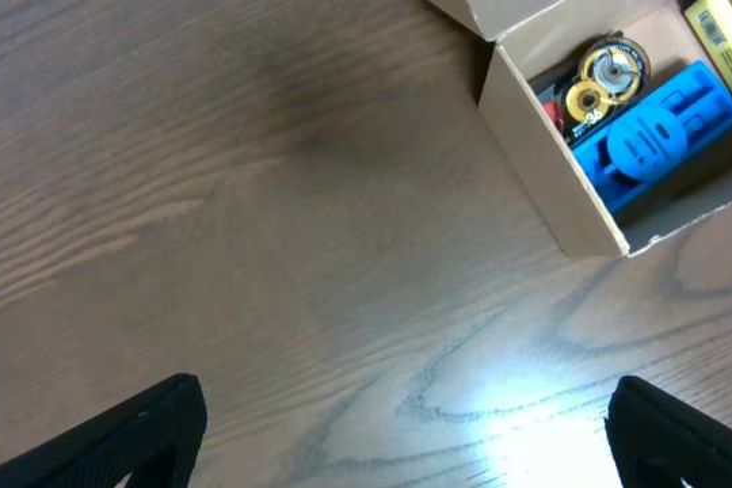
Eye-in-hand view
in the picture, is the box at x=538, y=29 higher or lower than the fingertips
higher
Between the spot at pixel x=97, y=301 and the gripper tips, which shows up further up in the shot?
the spot at pixel x=97, y=301
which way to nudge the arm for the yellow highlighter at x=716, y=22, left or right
right
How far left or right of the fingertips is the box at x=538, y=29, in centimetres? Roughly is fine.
right 8 cm
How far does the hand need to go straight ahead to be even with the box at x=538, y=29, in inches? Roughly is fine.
8 in
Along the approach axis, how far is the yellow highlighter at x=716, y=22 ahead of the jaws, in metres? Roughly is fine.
0.27 m
